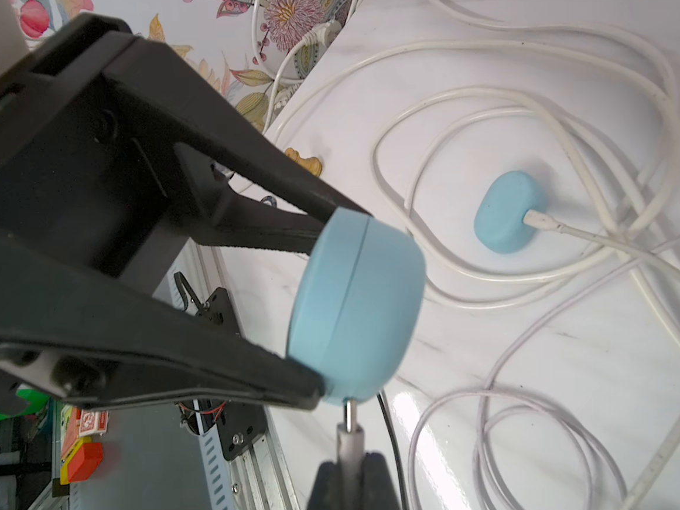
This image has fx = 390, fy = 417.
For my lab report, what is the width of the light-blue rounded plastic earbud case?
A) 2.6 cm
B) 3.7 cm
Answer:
A) 2.6 cm
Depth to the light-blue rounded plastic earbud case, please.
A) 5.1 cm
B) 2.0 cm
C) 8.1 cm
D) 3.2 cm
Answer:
C) 8.1 cm
